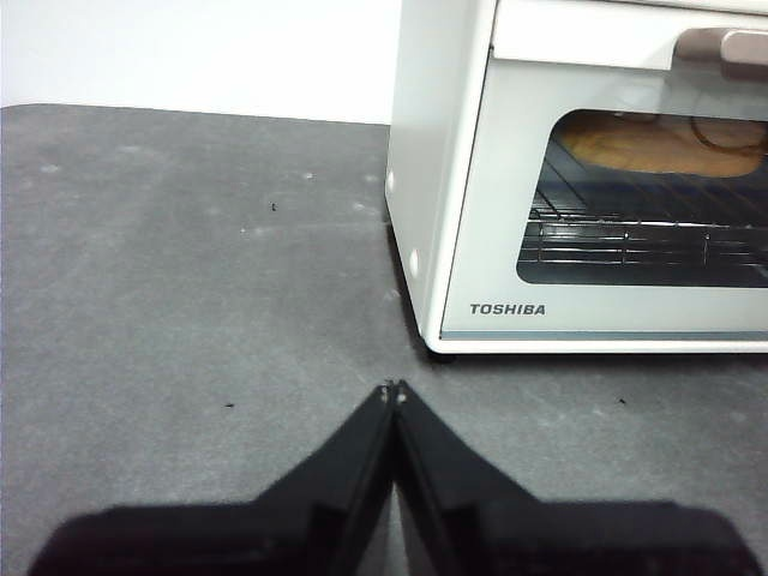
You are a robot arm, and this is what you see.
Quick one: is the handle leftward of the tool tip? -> No.
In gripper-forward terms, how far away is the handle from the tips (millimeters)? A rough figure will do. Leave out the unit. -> 114
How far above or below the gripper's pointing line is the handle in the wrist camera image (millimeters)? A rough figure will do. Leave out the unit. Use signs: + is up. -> +83
